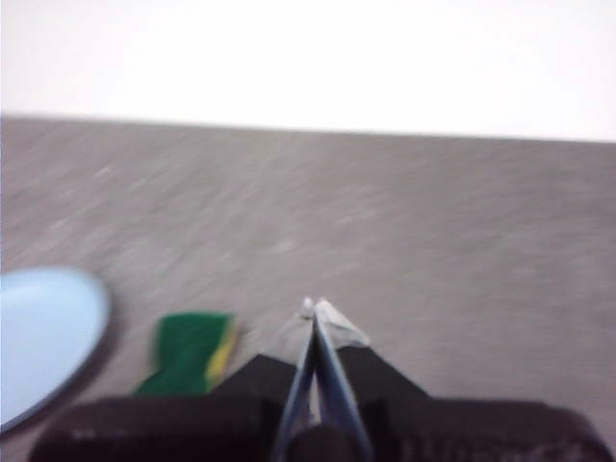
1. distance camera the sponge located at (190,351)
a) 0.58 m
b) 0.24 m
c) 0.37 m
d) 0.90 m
c
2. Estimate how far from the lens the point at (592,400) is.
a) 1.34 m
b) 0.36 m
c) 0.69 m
b
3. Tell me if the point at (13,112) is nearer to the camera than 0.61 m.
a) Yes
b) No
b
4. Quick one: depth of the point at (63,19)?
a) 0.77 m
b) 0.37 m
a
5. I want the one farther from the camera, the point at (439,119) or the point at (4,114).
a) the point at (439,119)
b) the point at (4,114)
b
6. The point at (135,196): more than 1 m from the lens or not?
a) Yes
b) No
b
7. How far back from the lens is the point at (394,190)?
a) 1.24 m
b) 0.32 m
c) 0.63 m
c
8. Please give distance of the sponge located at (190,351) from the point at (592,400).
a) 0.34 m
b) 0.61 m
a
